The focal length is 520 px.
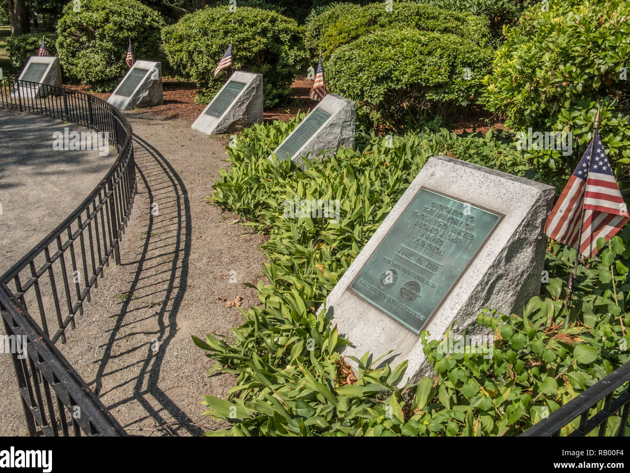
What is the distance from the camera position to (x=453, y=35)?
941 centimetres

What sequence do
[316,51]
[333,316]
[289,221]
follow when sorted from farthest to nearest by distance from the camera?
1. [316,51]
2. [289,221]
3. [333,316]

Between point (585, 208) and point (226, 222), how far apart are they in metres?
4.53

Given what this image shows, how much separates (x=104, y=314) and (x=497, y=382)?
3.56m

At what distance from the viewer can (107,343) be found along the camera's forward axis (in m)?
4.55

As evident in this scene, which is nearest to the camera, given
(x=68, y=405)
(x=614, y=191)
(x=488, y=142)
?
(x=68, y=405)

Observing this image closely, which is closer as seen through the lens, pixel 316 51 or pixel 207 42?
pixel 207 42

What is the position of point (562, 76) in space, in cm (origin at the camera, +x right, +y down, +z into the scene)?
(222, -144, 468)

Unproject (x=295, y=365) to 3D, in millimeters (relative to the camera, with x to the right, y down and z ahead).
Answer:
(-146, 980, 3940)

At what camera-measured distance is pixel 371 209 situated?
5597 mm

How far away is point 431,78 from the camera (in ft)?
27.6

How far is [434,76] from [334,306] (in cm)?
544

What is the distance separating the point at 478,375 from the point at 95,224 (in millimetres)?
4000

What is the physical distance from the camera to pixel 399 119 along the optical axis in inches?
379

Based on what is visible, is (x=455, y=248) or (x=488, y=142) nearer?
(x=455, y=248)

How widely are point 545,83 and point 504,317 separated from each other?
2.58m

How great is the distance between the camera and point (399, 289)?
13.4 ft

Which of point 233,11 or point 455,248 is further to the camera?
point 233,11

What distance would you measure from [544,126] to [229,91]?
7498 mm

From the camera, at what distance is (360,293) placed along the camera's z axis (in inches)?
169

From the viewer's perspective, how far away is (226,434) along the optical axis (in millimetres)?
3241

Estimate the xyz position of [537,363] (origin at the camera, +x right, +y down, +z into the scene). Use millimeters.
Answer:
(1549, 885, 3628)

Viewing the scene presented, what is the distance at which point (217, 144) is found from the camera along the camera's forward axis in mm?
10423
